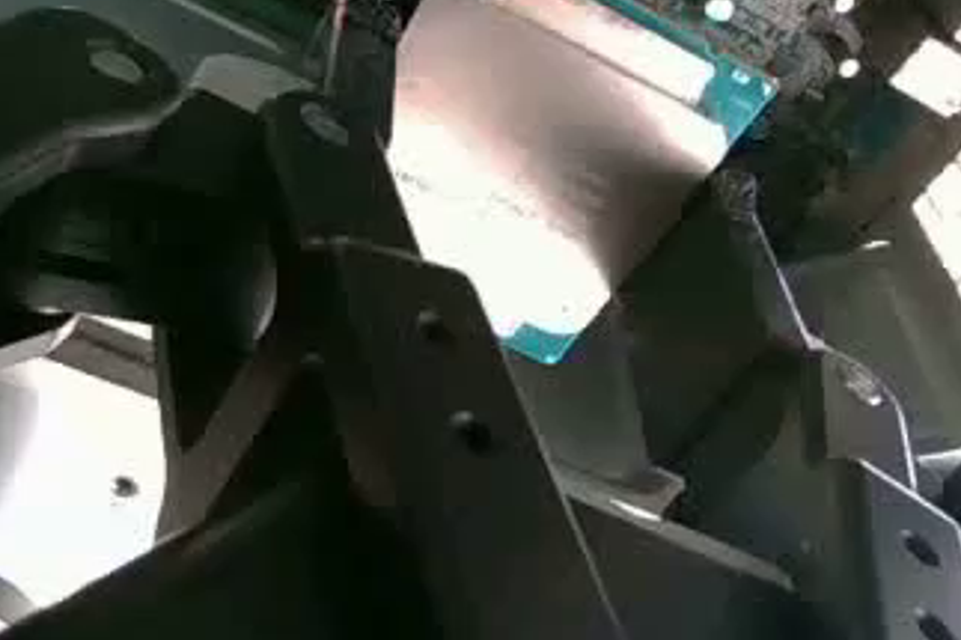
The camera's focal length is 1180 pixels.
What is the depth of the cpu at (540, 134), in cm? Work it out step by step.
True size ≈ 4.4 cm
Edges: (406, 25), (662, 235)
Apparent size = √((662 - 406)² + (235 - 25)²) = 331 px
Distance = focal length × true size / apparent size = 1180 × 4.4 / 331 = 15.7 cm
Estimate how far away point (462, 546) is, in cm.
7.0
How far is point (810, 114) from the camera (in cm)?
36.6
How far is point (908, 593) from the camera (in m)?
0.09
